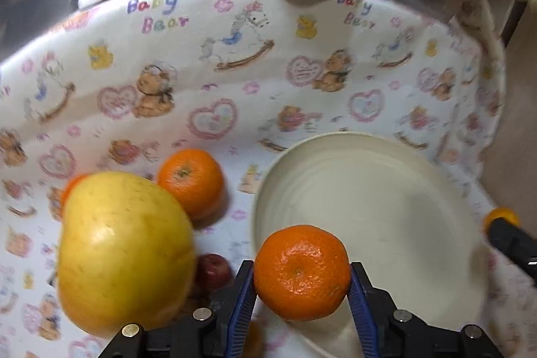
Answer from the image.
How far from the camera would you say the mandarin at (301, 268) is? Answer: 10.1cm, roughly.
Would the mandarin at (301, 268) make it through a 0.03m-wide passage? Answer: No
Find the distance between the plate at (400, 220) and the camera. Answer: It's 19.5cm away.
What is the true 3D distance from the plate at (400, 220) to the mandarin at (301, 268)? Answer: ~12.7cm
